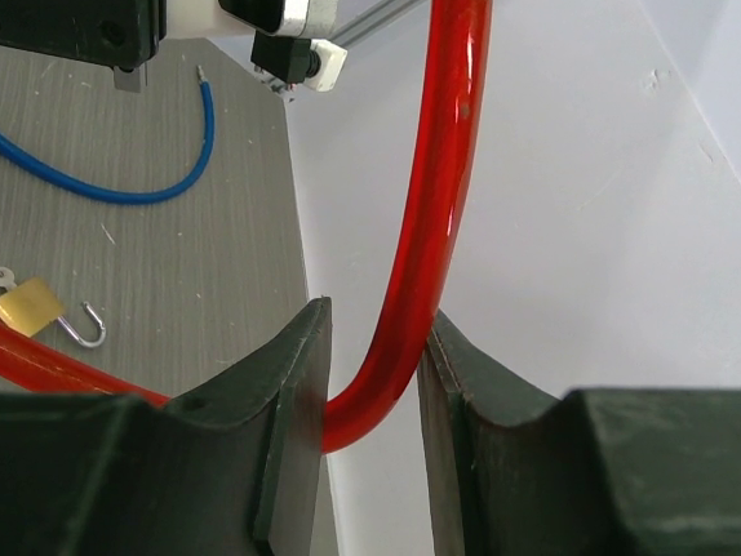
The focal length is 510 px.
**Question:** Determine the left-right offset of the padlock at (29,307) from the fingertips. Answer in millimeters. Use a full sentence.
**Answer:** Relative to the jaws, the side-to-side position of the padlock at (29,307) is 287 mm to the left.

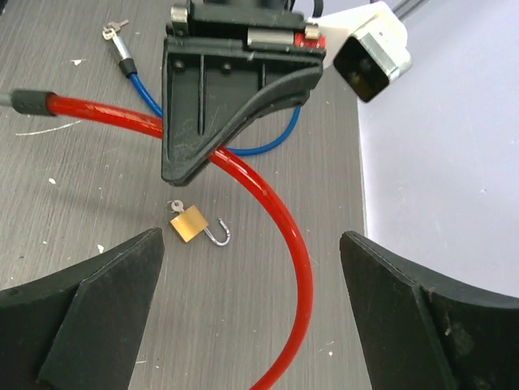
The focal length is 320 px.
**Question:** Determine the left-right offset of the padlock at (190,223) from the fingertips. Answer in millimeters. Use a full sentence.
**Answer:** Relative to the jaws, the side-to-side position of the padlock at (190,223) is 94 mm to the left.

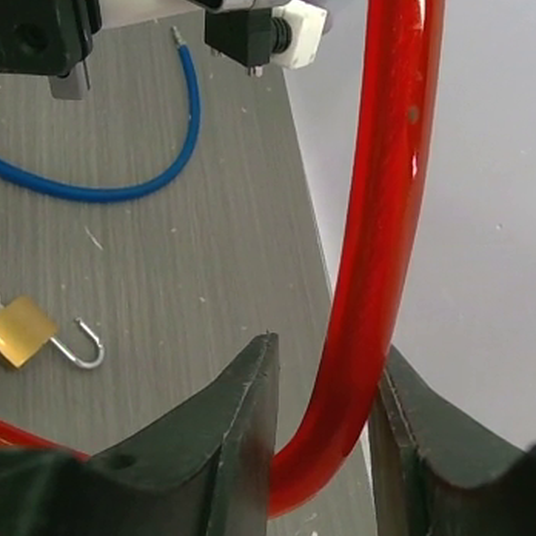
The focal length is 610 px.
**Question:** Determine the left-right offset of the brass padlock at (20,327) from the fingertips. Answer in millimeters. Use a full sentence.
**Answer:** Relative to the jaws, the side-to-side position of the brass padlock at (20,327) is 230 mm to the left.

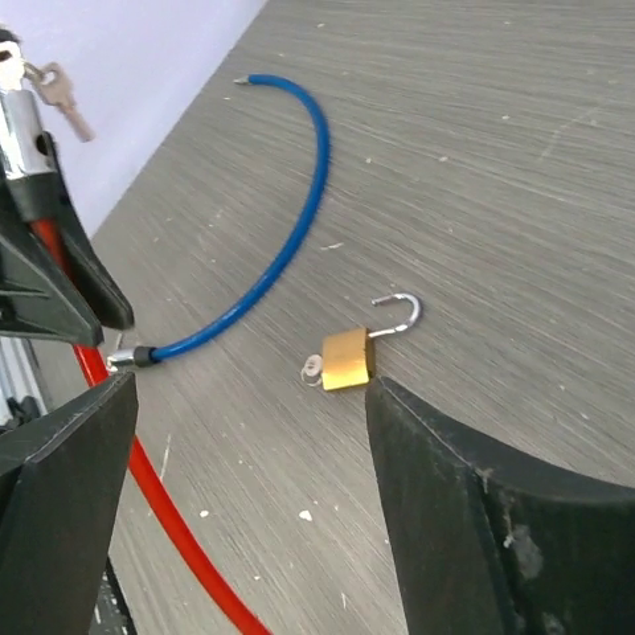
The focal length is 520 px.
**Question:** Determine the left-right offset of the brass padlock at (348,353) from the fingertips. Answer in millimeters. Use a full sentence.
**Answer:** Relative to the jaws, the side-to-side position of the brass padlock at (348,353) is 74 mm to the right.

